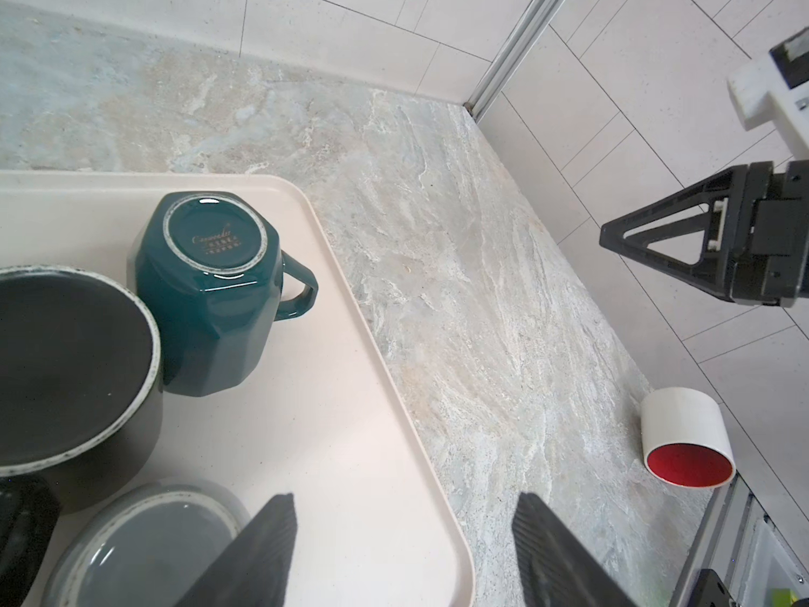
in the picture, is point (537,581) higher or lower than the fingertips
In the picture, point (537,581) appears lower than the fingertips.
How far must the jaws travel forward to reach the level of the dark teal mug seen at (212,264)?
Estimated 0.096 m.
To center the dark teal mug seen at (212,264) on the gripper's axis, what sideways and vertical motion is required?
Shift 0.091 m to the left and 0.025 m up.
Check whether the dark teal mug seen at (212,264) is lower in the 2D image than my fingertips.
No.
